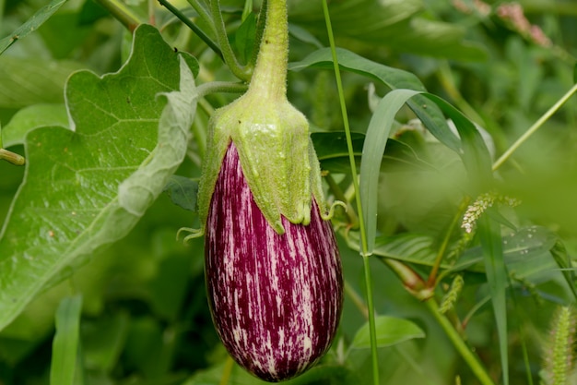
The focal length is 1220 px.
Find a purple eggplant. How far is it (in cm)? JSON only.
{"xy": [269, 282], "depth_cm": 63.9}
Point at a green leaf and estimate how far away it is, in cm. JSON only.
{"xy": [390, 81], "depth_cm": 73.0}
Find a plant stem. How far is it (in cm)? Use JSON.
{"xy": [220, 88], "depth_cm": 69.6}
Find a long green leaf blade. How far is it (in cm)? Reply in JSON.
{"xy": [375, 156], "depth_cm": 66.4}
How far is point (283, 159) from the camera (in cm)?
64.5
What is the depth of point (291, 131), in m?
0.652
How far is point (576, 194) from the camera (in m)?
0.376
